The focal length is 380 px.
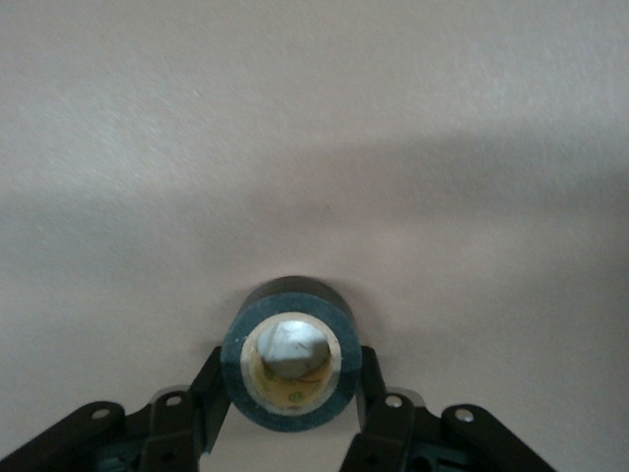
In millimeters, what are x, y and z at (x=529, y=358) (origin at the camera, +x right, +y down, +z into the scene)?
(84, 48, 148)

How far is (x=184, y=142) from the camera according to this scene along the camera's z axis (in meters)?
0.139

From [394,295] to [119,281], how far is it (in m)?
0.107

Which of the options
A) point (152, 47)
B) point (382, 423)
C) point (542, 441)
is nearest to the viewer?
point (382, 423)

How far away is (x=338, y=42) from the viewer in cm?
12.9

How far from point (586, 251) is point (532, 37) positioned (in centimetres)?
7.8

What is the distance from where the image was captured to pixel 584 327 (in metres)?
0.144

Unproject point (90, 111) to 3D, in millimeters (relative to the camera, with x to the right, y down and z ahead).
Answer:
(-81, -45, 138)

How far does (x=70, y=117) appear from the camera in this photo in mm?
139

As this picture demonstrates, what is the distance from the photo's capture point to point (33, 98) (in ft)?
0.455

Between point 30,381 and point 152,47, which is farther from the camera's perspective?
point 30,381

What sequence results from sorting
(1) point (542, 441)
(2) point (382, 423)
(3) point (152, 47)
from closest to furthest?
(2) point (382, 423)
(3) point (152, 47)
(1) point (542, 441)

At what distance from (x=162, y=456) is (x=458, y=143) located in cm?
12.7

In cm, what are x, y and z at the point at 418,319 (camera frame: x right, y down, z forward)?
(4.0, 3.2, 14.7)

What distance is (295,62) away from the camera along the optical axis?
0.132 meters

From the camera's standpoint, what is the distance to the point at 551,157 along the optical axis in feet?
0.436

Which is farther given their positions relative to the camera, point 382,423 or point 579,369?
point 579,369

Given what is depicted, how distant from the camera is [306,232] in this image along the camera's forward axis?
14.3 cm

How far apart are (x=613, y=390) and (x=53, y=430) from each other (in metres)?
0.193

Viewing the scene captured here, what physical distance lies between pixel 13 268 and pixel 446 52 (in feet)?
0.597

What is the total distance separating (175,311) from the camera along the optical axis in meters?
0.152

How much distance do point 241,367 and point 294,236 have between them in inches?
1.96
